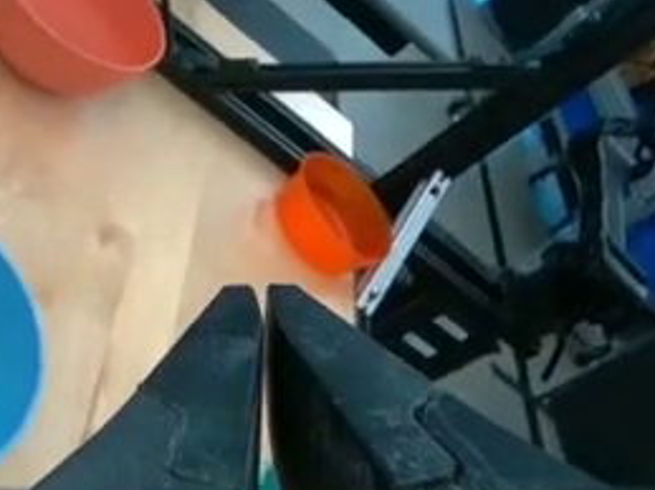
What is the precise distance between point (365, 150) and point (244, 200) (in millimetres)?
233

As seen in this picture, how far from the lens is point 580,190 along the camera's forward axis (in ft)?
3.61

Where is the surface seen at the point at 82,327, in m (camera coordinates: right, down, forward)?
(-0.157, 0.053, 0.510)

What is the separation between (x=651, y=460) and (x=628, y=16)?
2.35 m

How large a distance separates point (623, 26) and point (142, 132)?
1.368 ft

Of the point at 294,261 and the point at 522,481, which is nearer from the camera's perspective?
the point at 522,481

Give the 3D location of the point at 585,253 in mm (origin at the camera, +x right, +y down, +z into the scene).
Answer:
(279, 7, 971)

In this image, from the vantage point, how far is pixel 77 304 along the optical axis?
0.52 m

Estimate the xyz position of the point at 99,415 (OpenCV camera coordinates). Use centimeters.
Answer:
(-13.8, 10.3, 48.7)

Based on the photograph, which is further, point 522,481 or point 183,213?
point 183,213

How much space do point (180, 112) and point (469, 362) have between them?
0.48 m

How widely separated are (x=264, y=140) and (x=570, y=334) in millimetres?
444

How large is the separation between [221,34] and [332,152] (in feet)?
0.57

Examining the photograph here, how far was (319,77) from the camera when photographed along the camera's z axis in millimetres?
780

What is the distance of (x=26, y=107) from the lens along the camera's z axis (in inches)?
22.71

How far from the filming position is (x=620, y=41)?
736mm

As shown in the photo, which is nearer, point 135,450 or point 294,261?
point 135,450

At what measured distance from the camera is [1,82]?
570 millimetres

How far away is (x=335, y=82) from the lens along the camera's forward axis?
2.573 ft

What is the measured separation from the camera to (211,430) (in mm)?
66

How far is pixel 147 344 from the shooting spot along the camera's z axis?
0.55m
